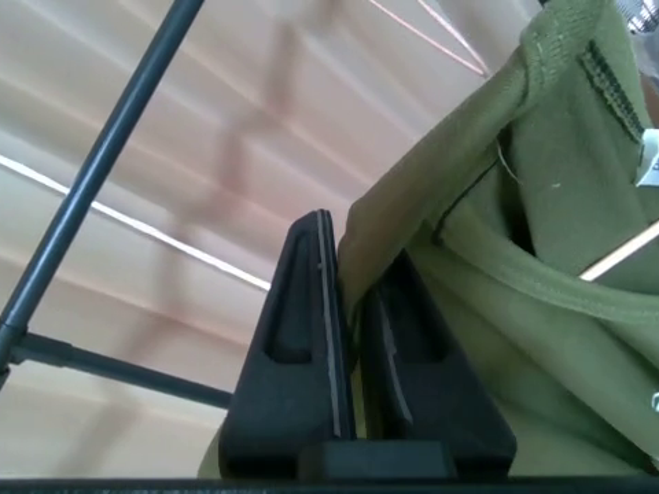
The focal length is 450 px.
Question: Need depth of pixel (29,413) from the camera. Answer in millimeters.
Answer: Maybe 623 millimeters.

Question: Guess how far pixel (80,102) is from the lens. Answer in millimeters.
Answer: 581 millimeters.

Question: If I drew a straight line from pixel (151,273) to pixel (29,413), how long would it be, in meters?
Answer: They're about 0.262 meters apart.

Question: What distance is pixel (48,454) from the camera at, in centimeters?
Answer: I'd say 64.7 centimeters.

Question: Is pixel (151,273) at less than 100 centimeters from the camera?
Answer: yes

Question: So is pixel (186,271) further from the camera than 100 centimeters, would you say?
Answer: no

